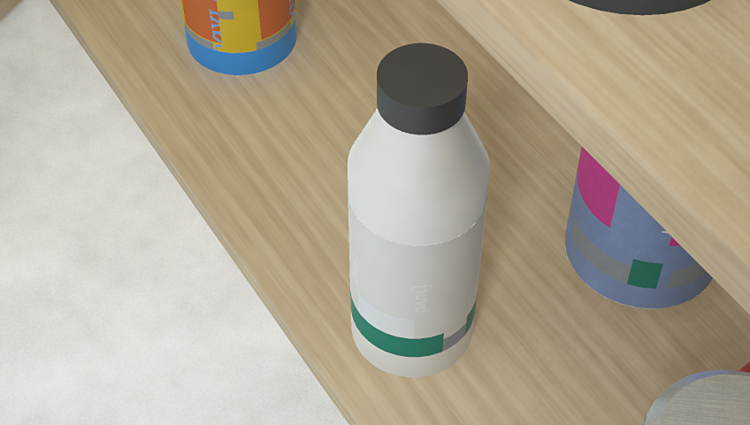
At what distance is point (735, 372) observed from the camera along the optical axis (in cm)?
35.9

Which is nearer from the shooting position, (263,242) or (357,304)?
(357,304)

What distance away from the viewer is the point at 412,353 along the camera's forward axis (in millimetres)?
498

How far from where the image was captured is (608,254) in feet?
1.677

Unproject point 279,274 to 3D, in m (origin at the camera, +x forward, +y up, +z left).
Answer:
(0.544, -0.027, 0.041)

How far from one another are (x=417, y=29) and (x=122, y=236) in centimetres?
18.5

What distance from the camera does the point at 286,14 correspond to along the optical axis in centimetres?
61.1

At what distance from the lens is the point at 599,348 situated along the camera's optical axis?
0.521 meters

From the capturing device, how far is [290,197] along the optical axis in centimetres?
57.2

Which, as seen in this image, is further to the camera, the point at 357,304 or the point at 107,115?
the point at 107,115

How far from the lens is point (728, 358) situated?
518 millimetres

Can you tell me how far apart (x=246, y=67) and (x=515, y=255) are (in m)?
0.167

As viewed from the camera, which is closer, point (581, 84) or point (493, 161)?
point (581, 84)

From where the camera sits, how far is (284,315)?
531mm

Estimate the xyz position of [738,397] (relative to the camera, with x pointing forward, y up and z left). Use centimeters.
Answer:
(35.1, -5.1, -10.1)

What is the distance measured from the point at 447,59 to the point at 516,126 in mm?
186

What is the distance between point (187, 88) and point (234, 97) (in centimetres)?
2.4
